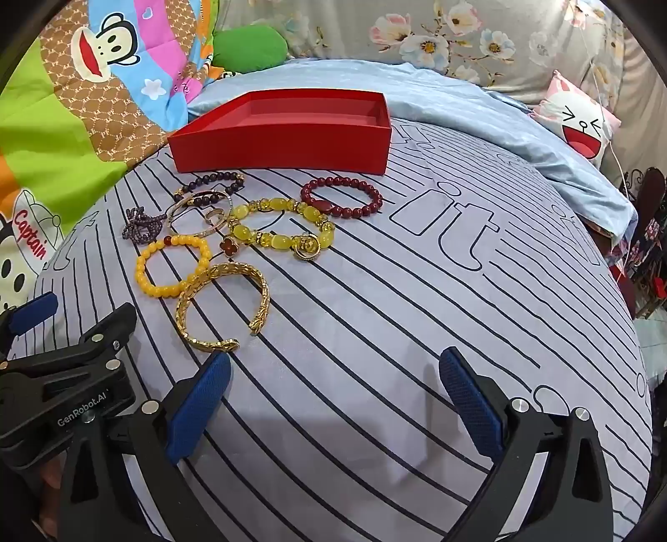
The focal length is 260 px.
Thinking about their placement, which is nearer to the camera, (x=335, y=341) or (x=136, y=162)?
(x=335, y=341)

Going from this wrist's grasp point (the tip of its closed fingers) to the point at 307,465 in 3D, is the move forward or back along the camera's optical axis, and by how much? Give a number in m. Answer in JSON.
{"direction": "back", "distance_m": 0.038}

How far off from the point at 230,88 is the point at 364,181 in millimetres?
496

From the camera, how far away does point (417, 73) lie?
767 mm

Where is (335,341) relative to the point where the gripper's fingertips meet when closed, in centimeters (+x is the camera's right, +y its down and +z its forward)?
(-0.1, -0.5, 0.3)

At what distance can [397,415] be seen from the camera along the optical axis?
0.353 feet

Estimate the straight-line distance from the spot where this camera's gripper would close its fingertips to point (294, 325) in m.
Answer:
0.027

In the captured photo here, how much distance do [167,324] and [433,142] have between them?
0.384 meters

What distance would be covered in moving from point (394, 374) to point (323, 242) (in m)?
0.096

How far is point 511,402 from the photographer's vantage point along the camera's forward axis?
0.064 metres

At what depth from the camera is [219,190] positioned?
20.8 centimetres

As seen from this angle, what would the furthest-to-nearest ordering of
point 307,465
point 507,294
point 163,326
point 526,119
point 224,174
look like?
point 526,119 → point 224,174 → point 507,294 → point 163,326 → point 307,465

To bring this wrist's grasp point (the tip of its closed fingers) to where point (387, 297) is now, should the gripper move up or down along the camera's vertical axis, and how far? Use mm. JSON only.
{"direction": "up", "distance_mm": 26}

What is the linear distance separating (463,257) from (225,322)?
0.166 m

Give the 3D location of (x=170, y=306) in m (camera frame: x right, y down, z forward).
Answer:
(-0.105, 0.017, 0.141)

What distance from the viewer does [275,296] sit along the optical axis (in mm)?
148

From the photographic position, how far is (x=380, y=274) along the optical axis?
0.161m

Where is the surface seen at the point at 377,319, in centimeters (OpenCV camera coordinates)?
(2.3, 2.2, 14.0)

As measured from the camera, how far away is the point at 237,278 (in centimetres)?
15.6

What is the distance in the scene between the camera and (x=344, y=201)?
20.8cm

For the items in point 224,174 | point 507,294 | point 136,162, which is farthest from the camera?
point 136,162

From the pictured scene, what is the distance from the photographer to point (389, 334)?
13.4 cm

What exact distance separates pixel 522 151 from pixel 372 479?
1.874 feet

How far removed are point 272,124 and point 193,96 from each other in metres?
0.446

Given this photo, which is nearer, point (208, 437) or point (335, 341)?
point (208, 437)

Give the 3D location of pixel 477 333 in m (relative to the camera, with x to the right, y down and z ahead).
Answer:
(0.084, 0.031, 0.134)

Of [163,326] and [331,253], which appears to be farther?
[331,253]
